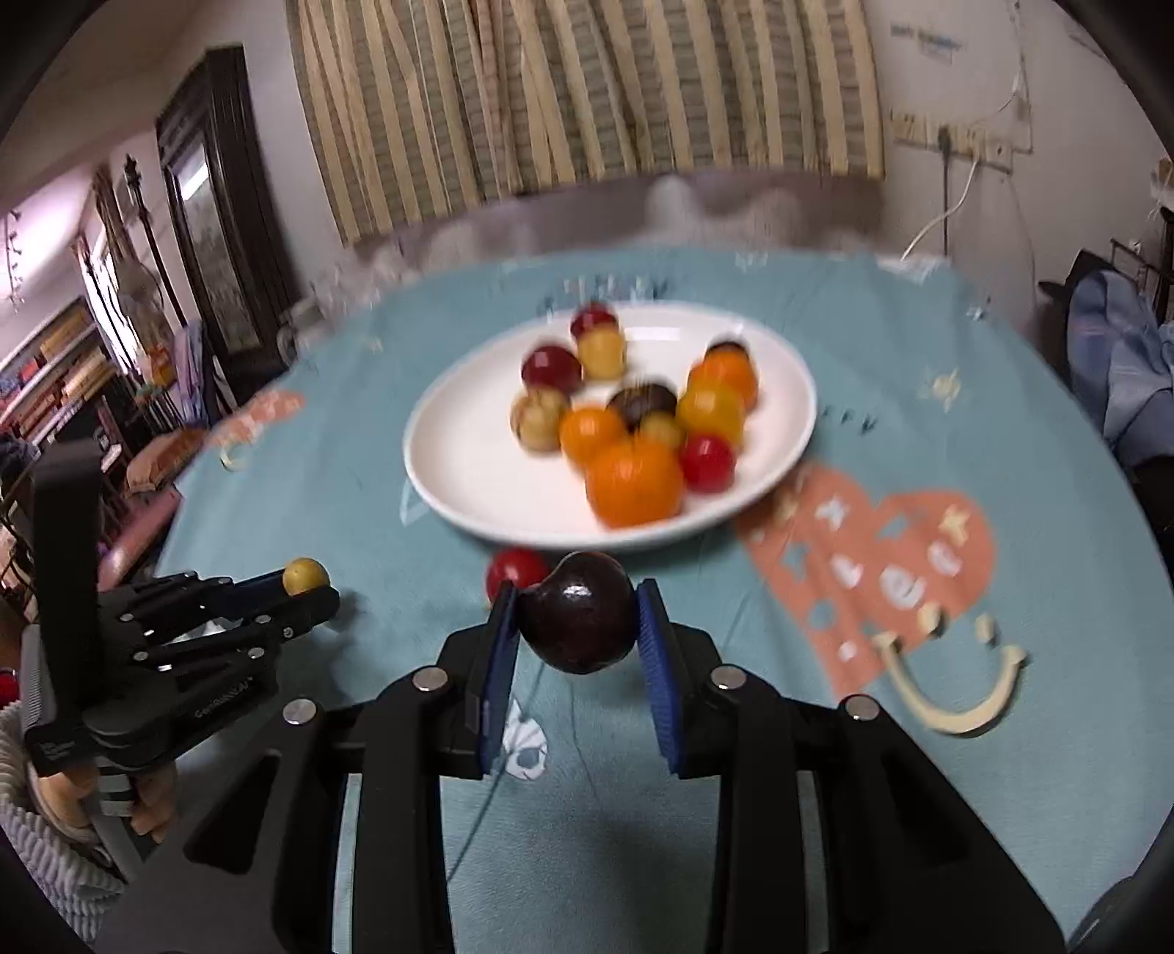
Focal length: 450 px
Prompt: If I'm looking through this camera, how far away is the white oval plate?
Response: Roughly 28.1 cm from the viewpoint.

Prompt: From where this photo was taken, how far away is the bench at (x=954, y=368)?
Response: The camera is 25.7 cm from the bench.

Prompt: Give me the direct distance from the white oval plate at (x=470, y=470) to the dark purple round plum at (x=580, y=624).
Response: ~19.3 cm

Prompt: How much is the width of the dark purple round plum?
Response: 3.1 cm, roughly.

Prompt: How far from the camera would you say the dark purple round plum is?
Response: Estimated at 10.6 cm.

